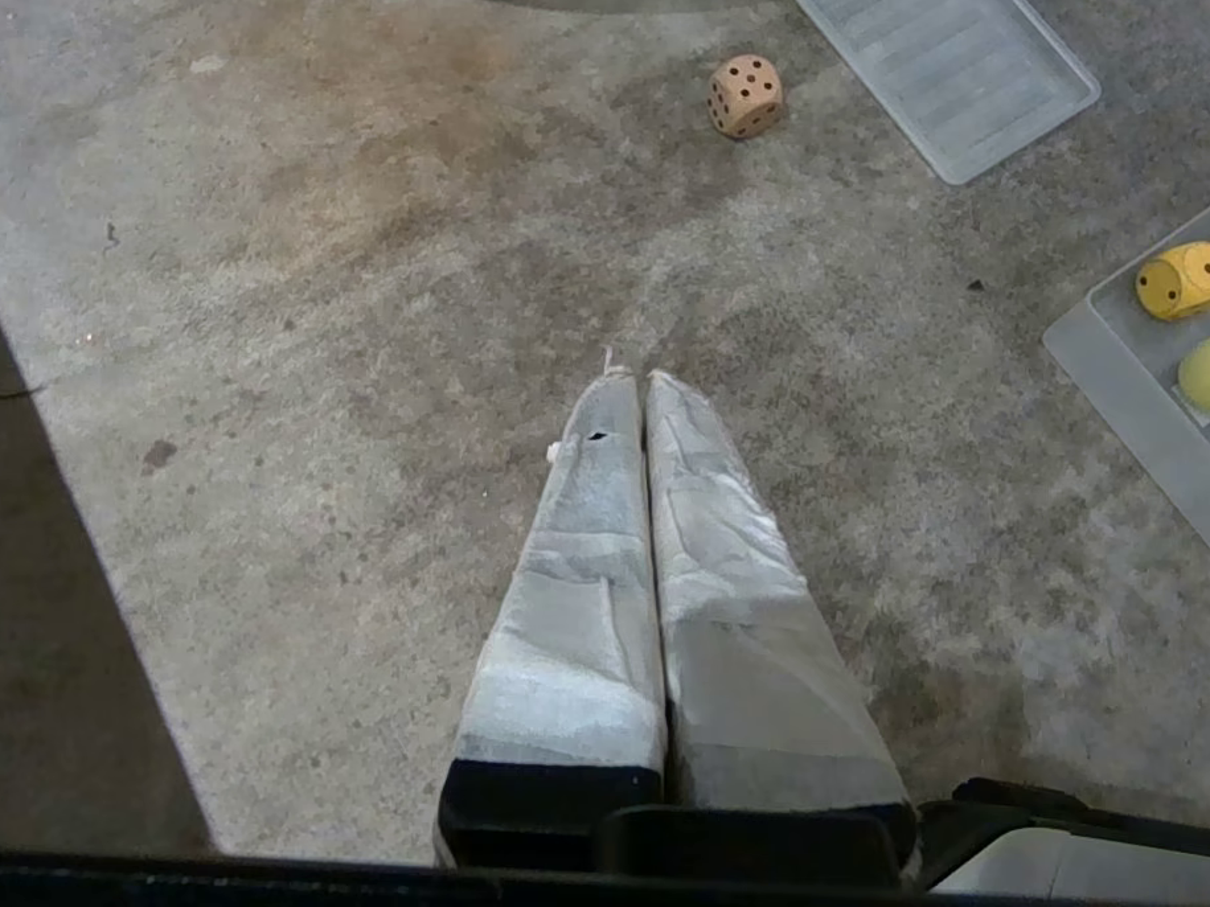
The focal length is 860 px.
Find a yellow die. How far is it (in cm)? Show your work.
Position in the image: (1188, 276)
Endpoints: (1174, 247), (1196, 311)
Span in the image = √((1196 − 1174)² + (311 − 247)²) = 68 px
True span ≈ 5.5 cm
Distance = focal length × true span / span in the image = 860 × 5.5 / 68 = 69.6 cm
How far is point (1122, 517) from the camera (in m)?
0.70
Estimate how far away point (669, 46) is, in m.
0.78
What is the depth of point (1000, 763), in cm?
64.3
